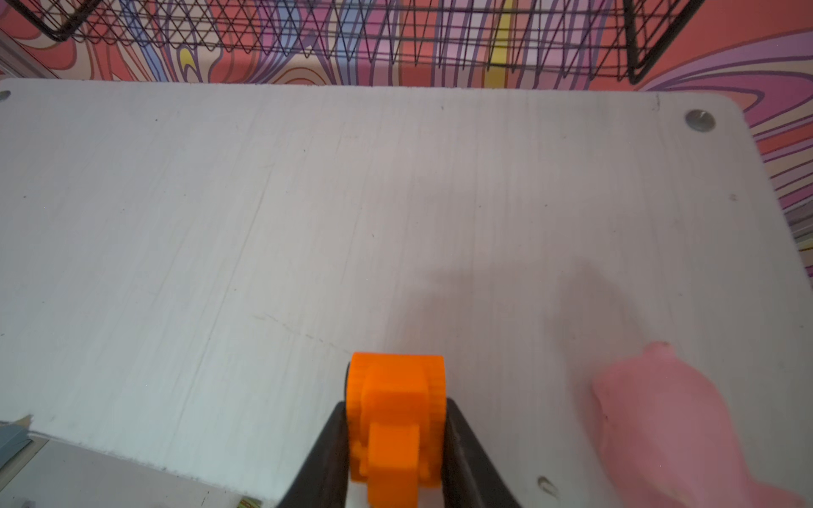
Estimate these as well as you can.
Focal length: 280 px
Estimate how far the top shelf board at (264,198) sits to the left or right of the gripper tips. [mm]

73mm left.

how far r the fingers from the orange car at (396,378)
[mm]

26mm.

Let me know the depth of the top shelf board at (264,198). [mm]

159mm.

